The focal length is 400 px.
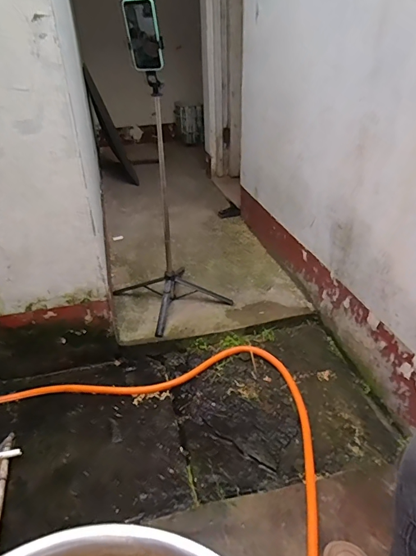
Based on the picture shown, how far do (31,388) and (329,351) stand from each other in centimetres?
95.0

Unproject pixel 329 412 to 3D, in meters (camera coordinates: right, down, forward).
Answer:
(0.333, 0.370, 1.105)

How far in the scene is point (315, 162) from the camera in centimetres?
133.2

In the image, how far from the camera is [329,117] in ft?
4.064

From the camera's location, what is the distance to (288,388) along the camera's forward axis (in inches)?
47.14

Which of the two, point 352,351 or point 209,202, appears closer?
point 352,351

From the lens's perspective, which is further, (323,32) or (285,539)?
(323,32)

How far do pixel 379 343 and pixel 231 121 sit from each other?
6.521 feet

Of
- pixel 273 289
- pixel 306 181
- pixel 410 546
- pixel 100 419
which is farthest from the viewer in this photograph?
pixel 273 289

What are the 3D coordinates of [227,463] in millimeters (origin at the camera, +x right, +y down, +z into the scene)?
(47, 460, 991)

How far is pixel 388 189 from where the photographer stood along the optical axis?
978mm

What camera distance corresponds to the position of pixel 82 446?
41.17 inches

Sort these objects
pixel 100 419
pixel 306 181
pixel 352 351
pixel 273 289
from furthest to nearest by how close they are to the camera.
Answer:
pixel 273 289
pixel 306 181
pixel 352 351
pixel 100 419

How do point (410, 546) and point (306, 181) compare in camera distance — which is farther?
point (306, 181)

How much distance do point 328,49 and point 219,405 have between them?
1069 mm

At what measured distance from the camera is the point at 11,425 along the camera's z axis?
111.3cm

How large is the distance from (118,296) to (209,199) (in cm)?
114.9

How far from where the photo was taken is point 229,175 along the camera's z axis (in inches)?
111.68

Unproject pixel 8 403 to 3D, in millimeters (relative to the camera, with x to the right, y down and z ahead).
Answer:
(-592, 371, 1172)

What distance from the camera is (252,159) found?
1.867m

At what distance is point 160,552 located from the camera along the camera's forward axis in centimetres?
64.6

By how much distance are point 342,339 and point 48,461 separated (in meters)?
0.916

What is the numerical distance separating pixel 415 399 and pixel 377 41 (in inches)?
34.68
